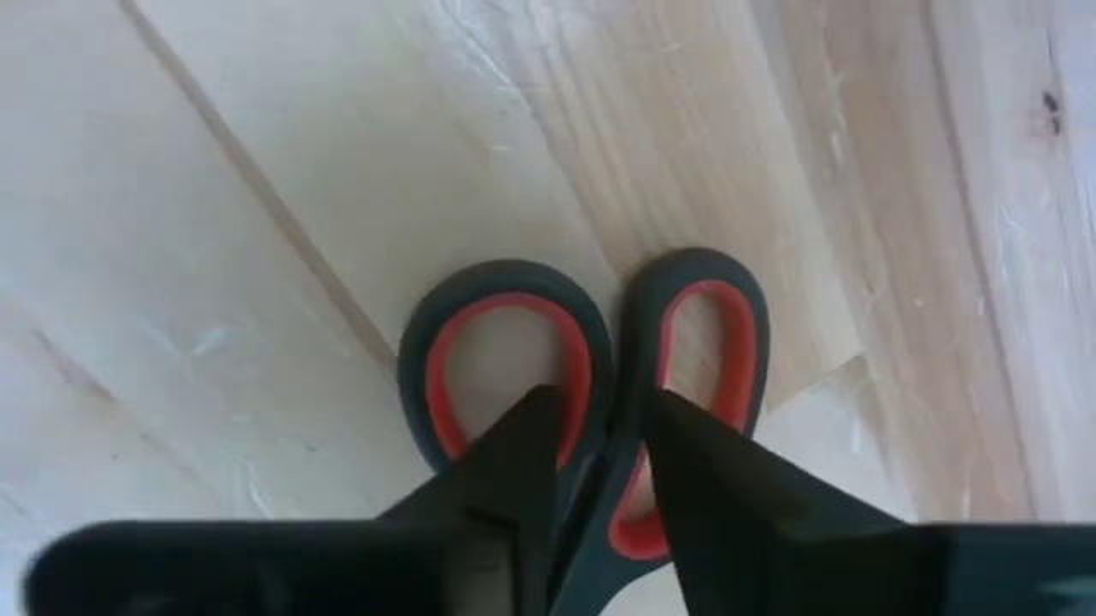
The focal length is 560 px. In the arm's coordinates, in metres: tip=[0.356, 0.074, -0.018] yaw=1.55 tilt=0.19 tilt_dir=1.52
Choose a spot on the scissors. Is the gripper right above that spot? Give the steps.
Scissors: pixel (589, 385)
Going straight down, the gripper lands at: (606, 406)
Offset right in the image ≈ -0.005 m
Offset up in the image ≈ 0.009 m
Image right, in the arm's axes = (cos(yaw), sin(yaw)) = (cos(1.55), sin(1.55)) = (0.021, 1.000)
Image up, in the arm's axes = (-sin(yaw), cos(yaw)) = (-1.000, 0.021)
Move = offset right × image right + offset up × image up = -0.005 × (0.021, 1.000) + 0.009 × (-1.000, 0.021) = (-0.009, -0.005) m
New position = tip + move = (0.356, 0.074) + (-0.009, -0.005) = (0.347, 0.069) m
Length of the move = √((-0.009)² + (-0.005)²) = 0.010 m
Lined up (within 0.02 m)? 0.010 < 0.02, so yes
